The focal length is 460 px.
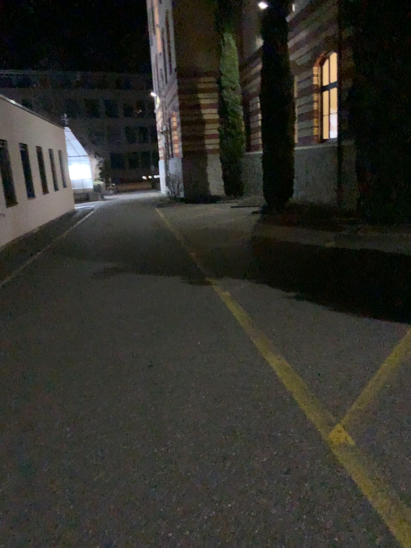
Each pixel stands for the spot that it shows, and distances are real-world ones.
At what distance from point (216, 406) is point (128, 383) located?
0.78 meters

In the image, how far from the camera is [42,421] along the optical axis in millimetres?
2957

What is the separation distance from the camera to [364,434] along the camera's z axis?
8.20 feet

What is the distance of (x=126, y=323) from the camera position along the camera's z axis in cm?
472

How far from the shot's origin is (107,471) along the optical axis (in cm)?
241

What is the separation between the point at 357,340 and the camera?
378cm

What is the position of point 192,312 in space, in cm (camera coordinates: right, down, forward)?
(-13, 48, 488)

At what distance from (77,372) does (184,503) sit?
1.80 metres

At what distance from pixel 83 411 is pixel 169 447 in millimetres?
776

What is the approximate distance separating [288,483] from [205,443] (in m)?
0.56

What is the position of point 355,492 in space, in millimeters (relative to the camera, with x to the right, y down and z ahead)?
(684, 1018, 2066)

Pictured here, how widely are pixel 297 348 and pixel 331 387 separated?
70cm

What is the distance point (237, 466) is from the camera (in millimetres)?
2342

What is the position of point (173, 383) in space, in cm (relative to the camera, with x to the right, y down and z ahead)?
(-23, 84, 332)

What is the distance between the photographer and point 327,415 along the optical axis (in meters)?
2.75

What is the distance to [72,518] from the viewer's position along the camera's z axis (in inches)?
82.4

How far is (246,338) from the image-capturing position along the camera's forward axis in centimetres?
405
